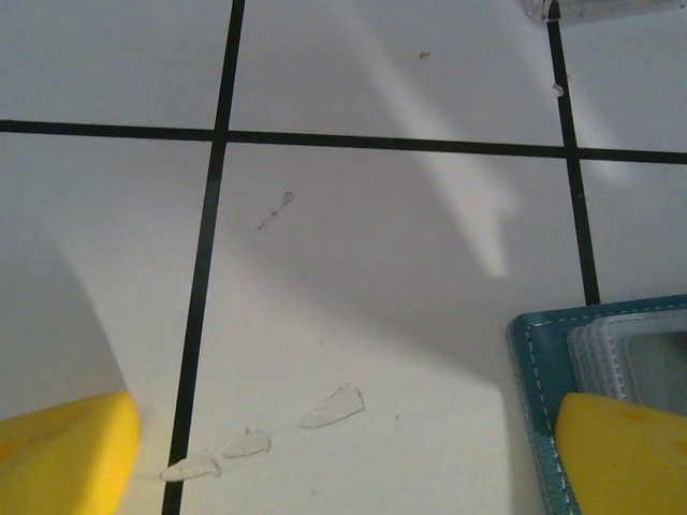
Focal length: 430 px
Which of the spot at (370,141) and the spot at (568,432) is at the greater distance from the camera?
The spot at (370,141).
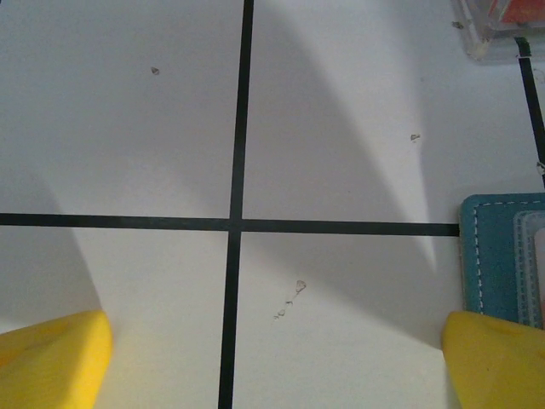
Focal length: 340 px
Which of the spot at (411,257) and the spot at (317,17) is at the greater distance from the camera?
The spot at (317,17).
